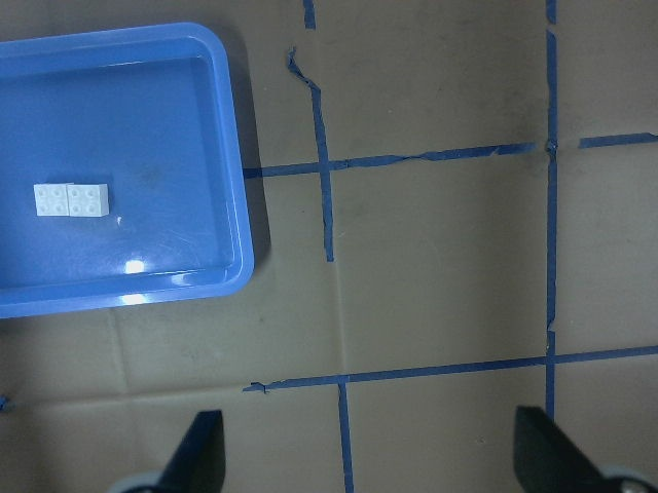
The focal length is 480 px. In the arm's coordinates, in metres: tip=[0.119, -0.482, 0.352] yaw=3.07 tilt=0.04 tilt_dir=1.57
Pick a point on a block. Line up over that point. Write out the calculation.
Block: at (87, 199)
Going straight down, the gripper lands at: (342, 255)
Gap right in the picture: about -0.255 m
Gap up in the picture: about 0.066 m
Picture right, in the arm's axes = (cos(yaw), sin(yaw)) = (cos(3.07), sin(3.07)) = (-0.997, 0.072)
Picture up, in the arm's axes = (-sin(yaw), cos(yaw)) = (-0.072, -0.997)
Move = gap right * picture right + gap up * picture up = -0.255 * (-0.997, 0.072) + 0.066 * (-0.072, -0.997) = (0.249, -0.084) m
New position = tip + move = (0.119, -0.482) + (0.249, -0.084) = (0.368, -0.566) m
Distance to move = sqrt(0.249^2 + (-0.084)^2) = 0.263 m
Already lined up (within 0.02 m)? 0.263 >= 0.02, so no
